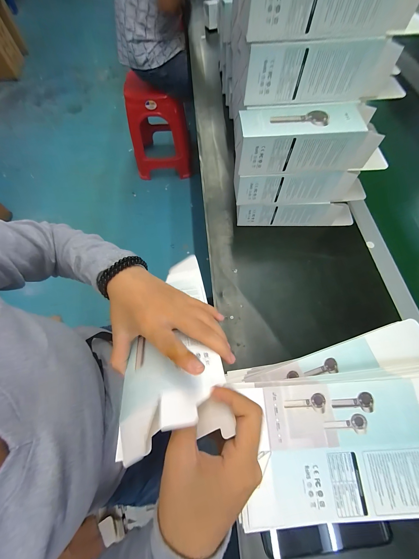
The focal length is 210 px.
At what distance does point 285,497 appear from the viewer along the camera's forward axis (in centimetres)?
19.9

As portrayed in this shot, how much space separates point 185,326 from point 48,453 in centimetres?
15.5

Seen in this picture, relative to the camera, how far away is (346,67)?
0.26 meters

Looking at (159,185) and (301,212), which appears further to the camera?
(159,185)

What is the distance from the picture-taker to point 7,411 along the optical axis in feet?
0.53

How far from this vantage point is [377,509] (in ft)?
0.63

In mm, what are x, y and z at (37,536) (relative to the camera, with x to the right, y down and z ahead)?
(-126, 188, 151)

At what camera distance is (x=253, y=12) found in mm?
218

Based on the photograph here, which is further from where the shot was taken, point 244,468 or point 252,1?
point 252,1

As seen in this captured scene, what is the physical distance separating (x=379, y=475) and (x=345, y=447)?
36mm

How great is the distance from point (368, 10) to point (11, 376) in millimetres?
506

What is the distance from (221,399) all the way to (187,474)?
0.05 metres

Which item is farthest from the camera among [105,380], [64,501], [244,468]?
[105,380]

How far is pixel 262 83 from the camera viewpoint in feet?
0.88

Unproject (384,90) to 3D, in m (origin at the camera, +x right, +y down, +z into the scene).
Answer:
(0.246, -0.266, 0.290)

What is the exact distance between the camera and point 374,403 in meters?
0.22

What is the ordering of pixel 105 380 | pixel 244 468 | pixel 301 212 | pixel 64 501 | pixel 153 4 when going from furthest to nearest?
pixel 153 4, pixel 301 212, pixel 105 380, pixel 64 501, pixel 244 468

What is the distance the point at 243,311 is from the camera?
35.8cm

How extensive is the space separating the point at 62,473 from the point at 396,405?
1.074 ft

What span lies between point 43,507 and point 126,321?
15.0cm

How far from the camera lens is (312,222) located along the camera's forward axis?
414mm

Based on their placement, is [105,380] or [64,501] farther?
[105,380]

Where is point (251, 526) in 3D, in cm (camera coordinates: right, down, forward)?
(3.9, 22.9, 19.2)
